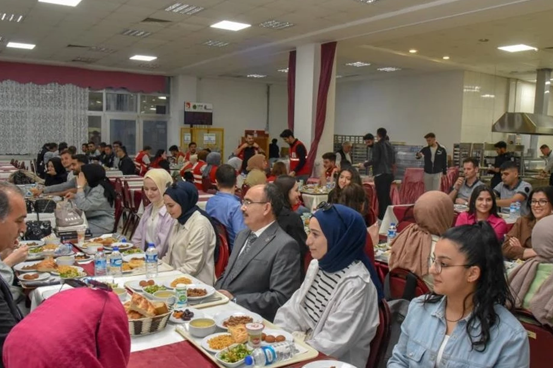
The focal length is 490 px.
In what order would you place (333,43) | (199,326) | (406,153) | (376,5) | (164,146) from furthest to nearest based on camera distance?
(164,146) > (406,153) > (333,43) > (376,5) > (199,326)

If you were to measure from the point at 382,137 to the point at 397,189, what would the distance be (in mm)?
1370

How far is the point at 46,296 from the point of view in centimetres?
272

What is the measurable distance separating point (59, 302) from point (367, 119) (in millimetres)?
15282

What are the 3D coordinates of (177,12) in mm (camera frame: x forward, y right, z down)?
(8013, -1628, -2807)

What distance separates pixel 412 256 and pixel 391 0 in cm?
495

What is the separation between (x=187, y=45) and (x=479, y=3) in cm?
615

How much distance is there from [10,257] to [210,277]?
1320 millimetres

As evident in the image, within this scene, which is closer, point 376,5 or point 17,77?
point 376,5

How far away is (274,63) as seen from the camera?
1267 centimetres

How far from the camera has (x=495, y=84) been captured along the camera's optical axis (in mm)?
14032

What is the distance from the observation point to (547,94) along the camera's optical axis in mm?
12572

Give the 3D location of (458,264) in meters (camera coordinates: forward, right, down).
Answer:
(1.81, 0.68, 0.30)

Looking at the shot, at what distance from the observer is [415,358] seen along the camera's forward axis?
6.19 feet

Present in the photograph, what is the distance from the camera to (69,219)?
4402mm

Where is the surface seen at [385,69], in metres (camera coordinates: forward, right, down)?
(13.43, 2.99, -3.16)

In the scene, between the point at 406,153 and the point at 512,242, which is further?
the point at 406,153

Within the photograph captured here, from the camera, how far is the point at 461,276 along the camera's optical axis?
1809 mm

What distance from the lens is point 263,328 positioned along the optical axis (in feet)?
7.09

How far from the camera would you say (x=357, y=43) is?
990 cm

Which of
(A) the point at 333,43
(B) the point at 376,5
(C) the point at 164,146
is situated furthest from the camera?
(C) the point at 164,146

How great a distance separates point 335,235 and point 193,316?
0.81 metres
